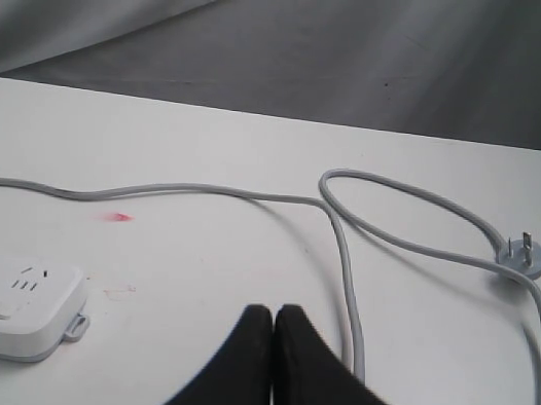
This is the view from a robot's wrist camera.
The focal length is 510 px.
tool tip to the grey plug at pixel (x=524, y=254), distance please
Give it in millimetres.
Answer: 373 millimeters
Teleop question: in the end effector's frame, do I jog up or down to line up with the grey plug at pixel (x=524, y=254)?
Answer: down
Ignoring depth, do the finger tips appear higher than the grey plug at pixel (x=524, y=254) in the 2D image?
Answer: no
